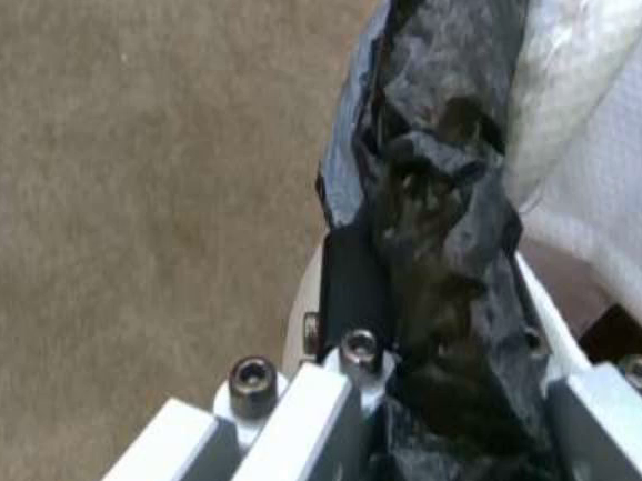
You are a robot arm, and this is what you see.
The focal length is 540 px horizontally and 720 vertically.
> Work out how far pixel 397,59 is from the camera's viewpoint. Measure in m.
0.112 m, roughly.
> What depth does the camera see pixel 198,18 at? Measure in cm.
Pixel 198,18 sits about 53.5 cm away.
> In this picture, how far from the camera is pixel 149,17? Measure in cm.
Roughly 52.2 cm from the viewpoint.
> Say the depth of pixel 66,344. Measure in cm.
40.8 cm from the camera.
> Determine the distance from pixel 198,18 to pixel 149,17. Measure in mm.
Best guess: 45 mm.
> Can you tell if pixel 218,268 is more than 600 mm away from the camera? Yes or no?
No.
